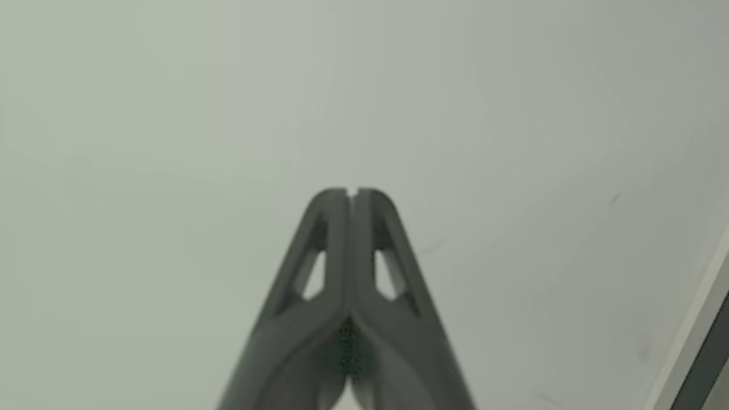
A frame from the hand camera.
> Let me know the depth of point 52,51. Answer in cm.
53.5 centimeters
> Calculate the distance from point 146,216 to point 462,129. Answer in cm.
29.9 centimeters
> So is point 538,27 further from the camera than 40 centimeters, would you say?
Yes
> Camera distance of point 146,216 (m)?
0.626 meters
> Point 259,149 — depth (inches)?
23.4 inches
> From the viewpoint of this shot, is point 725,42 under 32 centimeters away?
No
